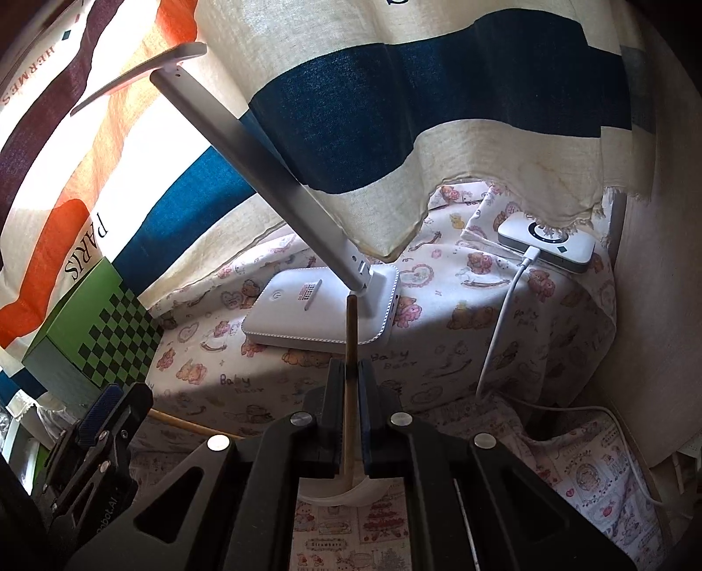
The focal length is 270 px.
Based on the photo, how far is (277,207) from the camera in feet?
0.501

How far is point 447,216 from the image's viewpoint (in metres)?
0.268

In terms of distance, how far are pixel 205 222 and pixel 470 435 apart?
0.356 meters

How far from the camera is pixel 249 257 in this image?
273mm

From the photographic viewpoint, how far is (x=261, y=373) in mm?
207

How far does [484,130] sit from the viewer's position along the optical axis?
5.46 inches

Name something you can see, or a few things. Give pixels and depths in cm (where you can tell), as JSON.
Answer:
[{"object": "white power bank", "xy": [549, 244], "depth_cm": 18.8}, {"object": "white cable", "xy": [500, 316]}]

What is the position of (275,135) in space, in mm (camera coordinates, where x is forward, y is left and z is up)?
(123, 41, 86)

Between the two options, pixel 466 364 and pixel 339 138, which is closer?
pixel 339 138

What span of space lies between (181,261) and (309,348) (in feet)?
0.616

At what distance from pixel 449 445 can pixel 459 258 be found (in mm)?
194

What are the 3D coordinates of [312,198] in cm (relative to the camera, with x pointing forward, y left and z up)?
(16.2, 2.4, 6.2)

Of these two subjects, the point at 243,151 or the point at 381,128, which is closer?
the point at 381,128

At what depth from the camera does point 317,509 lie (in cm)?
22.1

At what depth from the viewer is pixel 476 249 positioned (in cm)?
22.8

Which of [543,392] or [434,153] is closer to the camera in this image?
[434,153]

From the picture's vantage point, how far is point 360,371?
110 mm

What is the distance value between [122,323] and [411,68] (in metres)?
0.367
